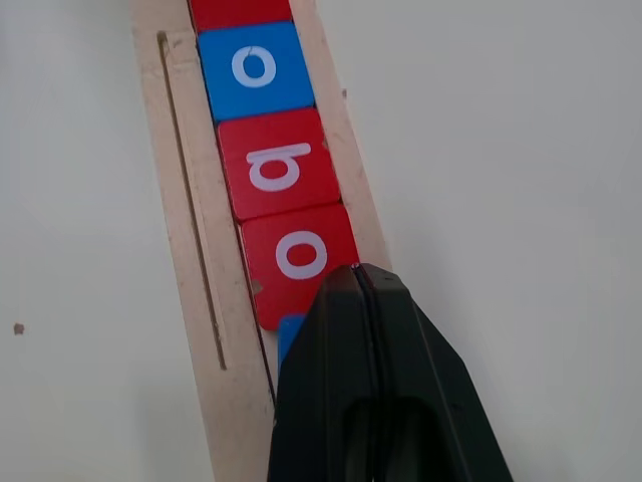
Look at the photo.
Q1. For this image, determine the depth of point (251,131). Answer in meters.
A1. 0.112 meters

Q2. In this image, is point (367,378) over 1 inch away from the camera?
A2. yes

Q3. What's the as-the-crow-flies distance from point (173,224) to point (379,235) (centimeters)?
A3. 6.1 centimeters

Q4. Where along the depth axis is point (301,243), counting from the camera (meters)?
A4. 0.104 meters

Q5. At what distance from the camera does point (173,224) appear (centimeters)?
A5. 11.2 centimeters

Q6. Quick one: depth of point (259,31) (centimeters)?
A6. 13.0 centimeters

